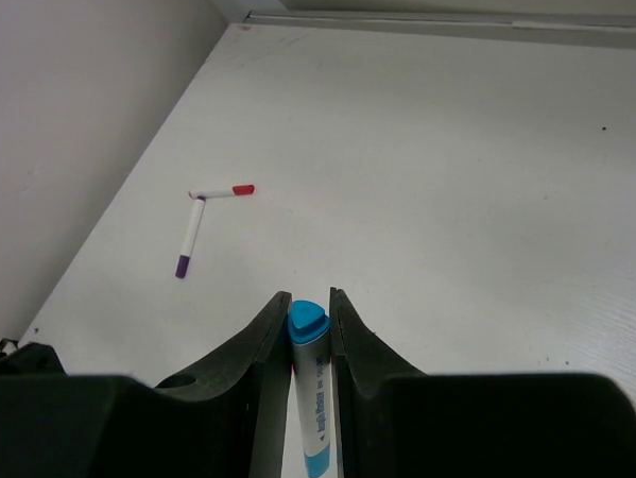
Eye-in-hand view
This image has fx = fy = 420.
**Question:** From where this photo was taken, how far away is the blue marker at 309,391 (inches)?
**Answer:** 5.7in.

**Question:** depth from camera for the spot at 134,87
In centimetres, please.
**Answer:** Depth: 77.4cm.

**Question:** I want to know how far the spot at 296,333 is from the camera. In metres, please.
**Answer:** Its depth is about 0.130m.

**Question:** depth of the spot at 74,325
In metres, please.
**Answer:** About 0.662m from the camera.

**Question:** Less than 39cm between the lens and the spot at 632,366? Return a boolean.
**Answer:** true

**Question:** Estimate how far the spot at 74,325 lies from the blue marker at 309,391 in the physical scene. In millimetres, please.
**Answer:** roughly 647mm

